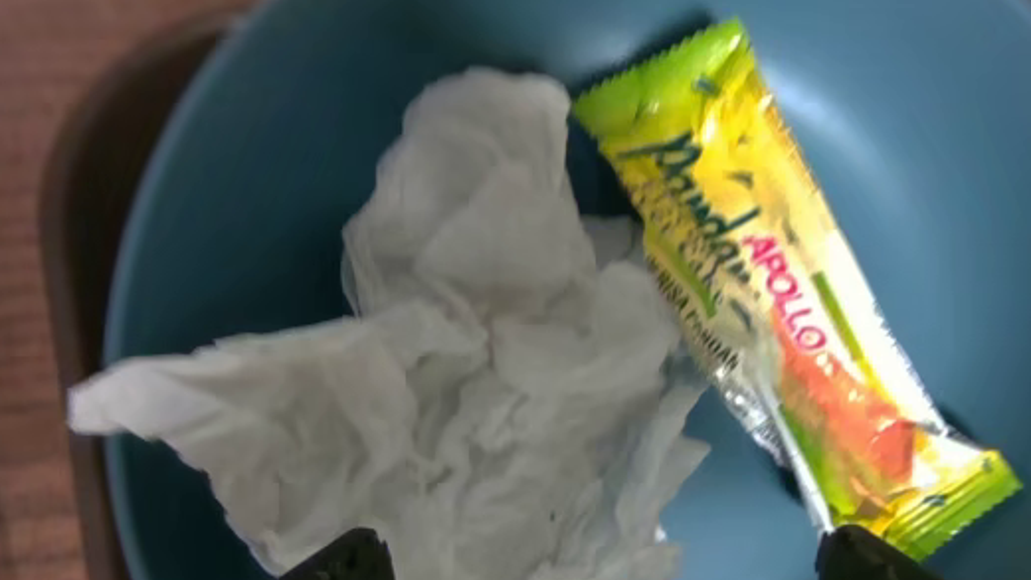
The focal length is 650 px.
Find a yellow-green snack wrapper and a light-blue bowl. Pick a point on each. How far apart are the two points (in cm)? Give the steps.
Yellow-green snack wrapper: pixel (750, 262), depth ≈ 14.3 cm
Light-blue bowl: pixel (966, 137), depth ≈ 15.2 cm
Gap across the image ≈ 6.2 cm
Depth gap = 15.2 - 14.3 = 0.9 cm
Straight-line distance = sqrt(gap across the image^2 + depth gap^2) = sqrt(6.2^2 + 0.9^2) = 6.3 cm
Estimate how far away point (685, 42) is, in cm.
14.9
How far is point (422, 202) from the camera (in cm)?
12.8
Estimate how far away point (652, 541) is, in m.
0.118
